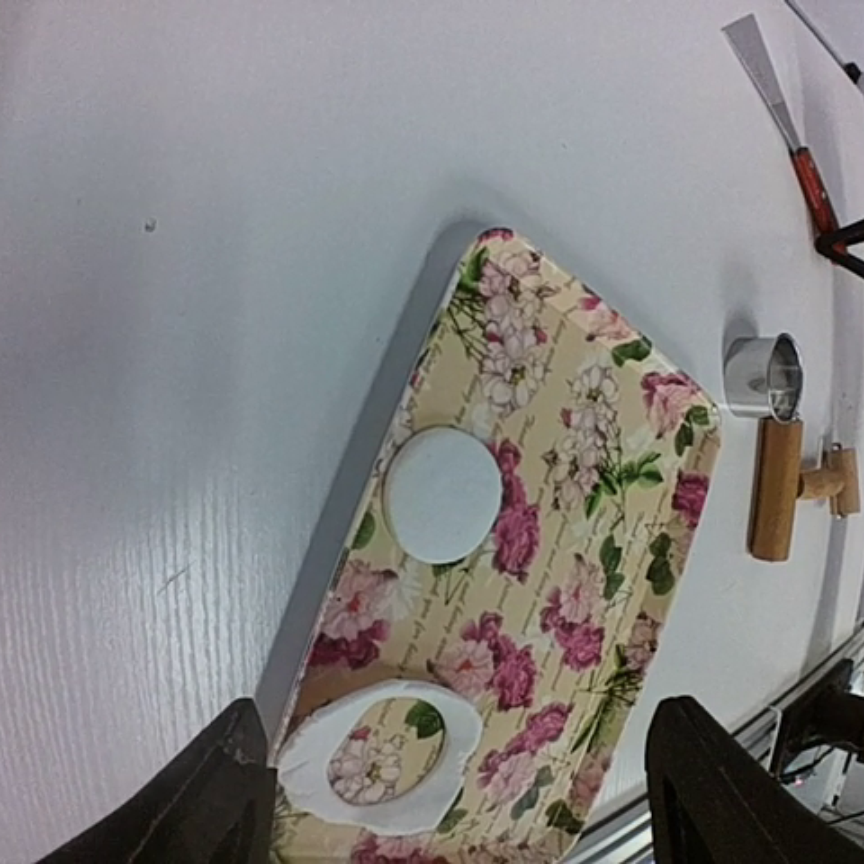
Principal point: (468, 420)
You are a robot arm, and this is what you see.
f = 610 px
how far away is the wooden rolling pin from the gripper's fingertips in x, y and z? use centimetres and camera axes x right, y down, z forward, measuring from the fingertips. (22.7, -0.5, 31.2)
